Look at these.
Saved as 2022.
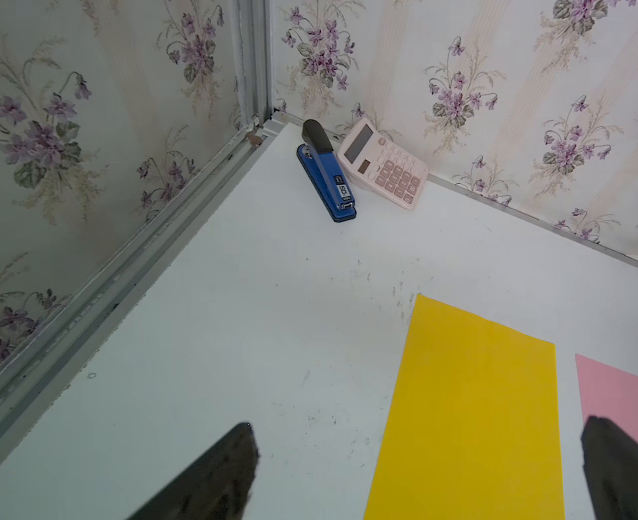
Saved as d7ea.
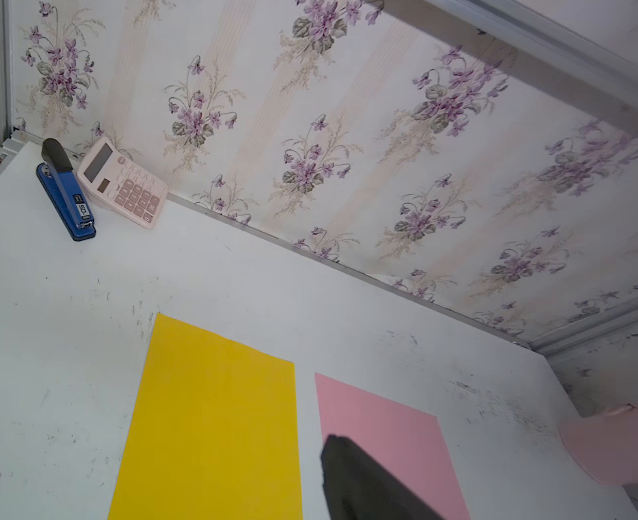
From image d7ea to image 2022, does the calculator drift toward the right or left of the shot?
right

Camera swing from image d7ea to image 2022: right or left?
left

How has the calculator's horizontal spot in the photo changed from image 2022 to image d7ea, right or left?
left

